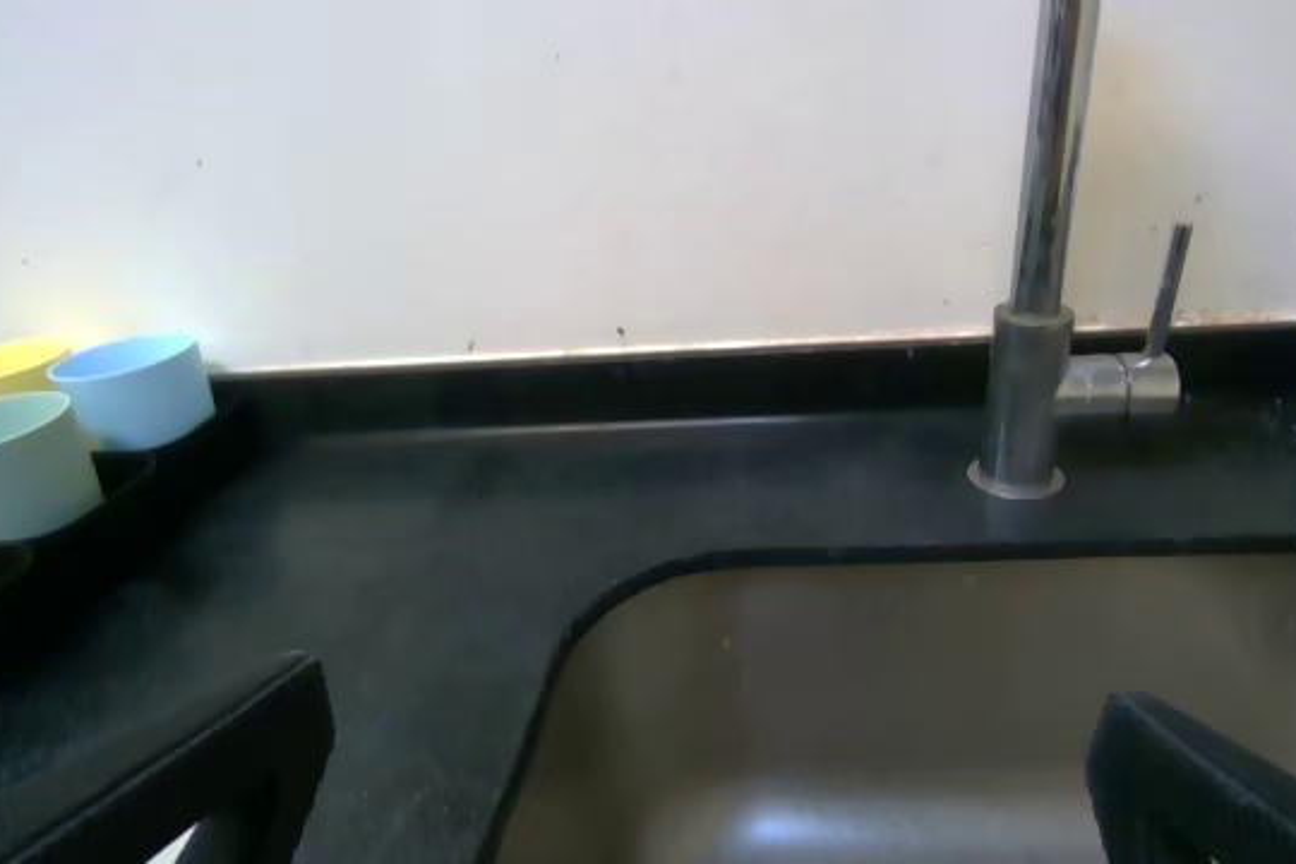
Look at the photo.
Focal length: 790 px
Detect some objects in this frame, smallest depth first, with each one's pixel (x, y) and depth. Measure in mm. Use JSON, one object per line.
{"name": "metal faucet", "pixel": [1035, 380], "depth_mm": 382}
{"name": "light blue cup", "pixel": [142, 392], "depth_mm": 449}

